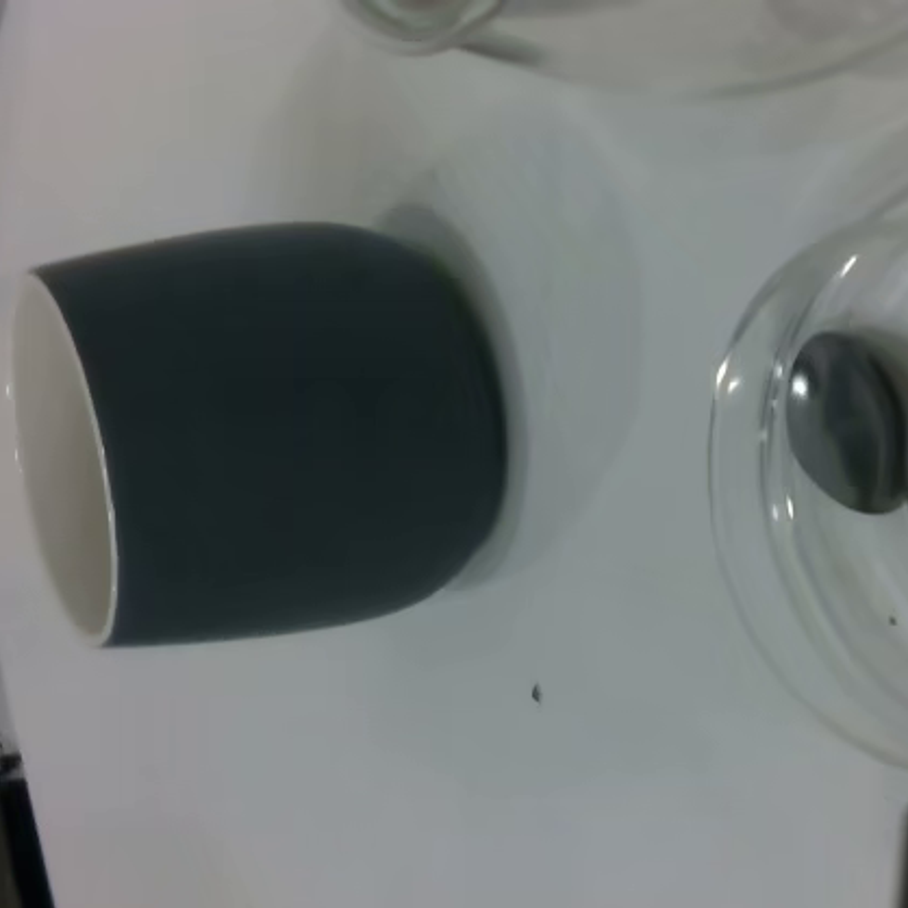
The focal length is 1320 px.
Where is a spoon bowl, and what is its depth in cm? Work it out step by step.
Position in the image: (848, 424)
Edges: (839, 332), (849, 506)
Size in the image = √((849 − 839)² + (506 − 332)²) = 174 px
Actual size ≈ 2.6 cm
Distance = focal length × actual size / size in the image = 1320 × 2.6 / 174 = 19.7 cm
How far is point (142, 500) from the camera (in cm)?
24.9
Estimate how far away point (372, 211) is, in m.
0.33
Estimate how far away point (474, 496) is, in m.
0.29
